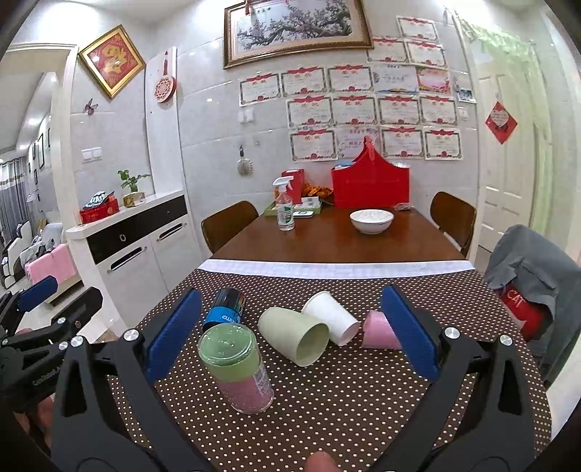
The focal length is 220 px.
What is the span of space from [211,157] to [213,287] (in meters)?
1.166

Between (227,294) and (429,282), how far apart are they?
468 mm

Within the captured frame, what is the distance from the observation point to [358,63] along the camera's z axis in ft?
3.448

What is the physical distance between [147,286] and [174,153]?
0.993 m

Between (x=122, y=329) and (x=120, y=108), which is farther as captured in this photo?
(x=120, y=108)

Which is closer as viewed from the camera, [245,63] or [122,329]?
[122,329]

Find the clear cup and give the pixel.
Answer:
(238, 367)

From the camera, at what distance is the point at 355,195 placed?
44.88 inches

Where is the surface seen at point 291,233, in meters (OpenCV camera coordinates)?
(-0.002, 0.033, 0.902)

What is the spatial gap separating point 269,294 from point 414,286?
13.73 inches

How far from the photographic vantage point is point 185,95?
4.413 feet

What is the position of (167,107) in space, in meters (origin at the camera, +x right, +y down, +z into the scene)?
(-0.960, -0.912, 1.375)

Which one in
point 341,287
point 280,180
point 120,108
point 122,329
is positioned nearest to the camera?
point 341,287

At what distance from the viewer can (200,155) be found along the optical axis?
1477mm

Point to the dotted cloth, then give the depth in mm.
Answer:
(345,407), 228 mm

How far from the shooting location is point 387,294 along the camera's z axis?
0.106 meters

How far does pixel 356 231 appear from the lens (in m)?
0.846

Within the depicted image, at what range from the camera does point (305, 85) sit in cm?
117.3

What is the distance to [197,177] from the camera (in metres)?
1.541
